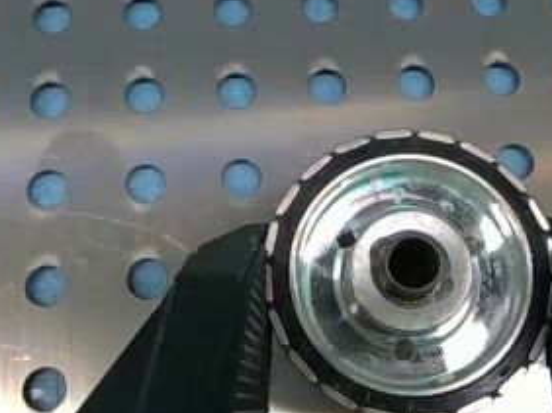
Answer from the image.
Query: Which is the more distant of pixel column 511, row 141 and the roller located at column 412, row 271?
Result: pixel column 511, row 141
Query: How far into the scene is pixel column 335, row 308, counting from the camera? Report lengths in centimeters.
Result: 9.4 cm
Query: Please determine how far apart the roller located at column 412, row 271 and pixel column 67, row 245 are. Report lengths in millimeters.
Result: 67 mm
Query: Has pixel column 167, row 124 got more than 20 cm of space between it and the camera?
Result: nope
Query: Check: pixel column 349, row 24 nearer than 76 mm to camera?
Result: nope
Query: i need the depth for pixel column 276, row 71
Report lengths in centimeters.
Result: 14.8 cm
